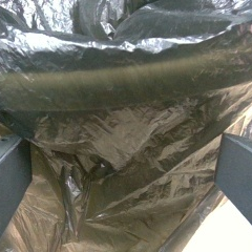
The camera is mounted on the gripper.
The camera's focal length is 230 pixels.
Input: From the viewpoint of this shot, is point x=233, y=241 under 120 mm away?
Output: No
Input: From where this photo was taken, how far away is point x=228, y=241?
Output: 223 mm
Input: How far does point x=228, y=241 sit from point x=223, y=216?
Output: 26 mm
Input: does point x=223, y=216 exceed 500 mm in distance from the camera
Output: No
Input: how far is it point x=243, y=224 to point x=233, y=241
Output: 22 mm
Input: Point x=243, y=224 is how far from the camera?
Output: 237 mm
